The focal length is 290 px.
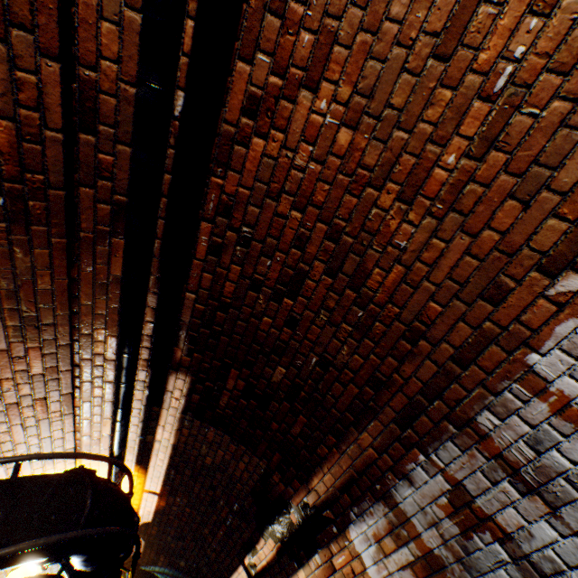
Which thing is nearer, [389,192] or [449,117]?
[449,117]

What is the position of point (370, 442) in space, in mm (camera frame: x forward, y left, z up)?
(2121, -600, -1124)

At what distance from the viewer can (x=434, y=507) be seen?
180cm

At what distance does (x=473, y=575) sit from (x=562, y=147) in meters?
2.27

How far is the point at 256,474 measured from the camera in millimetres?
3133

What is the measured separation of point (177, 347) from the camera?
2.63 meters

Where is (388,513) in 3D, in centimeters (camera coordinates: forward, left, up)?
(206, -71, -160)

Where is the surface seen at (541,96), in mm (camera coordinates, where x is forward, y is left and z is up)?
(1234, -1078, 824)

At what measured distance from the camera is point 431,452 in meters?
1.79

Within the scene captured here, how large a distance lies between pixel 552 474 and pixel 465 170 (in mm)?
1507

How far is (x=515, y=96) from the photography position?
1.28 metres

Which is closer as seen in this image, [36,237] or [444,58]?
[444,58]

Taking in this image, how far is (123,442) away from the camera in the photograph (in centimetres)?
267

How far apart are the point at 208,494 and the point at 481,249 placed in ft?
13.8

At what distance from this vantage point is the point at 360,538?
2.27 metres

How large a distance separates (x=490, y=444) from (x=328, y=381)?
1.06 metres

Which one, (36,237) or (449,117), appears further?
(36,237)

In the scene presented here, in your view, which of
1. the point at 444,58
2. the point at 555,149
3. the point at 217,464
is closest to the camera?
the point at 555,149

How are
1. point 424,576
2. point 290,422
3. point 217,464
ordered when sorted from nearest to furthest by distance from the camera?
point 424,576, point 290,422, point 217,464

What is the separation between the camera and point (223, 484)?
3.52 m

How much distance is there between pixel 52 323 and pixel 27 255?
593 mm

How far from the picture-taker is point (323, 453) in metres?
2.47

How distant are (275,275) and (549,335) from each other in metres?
1.55
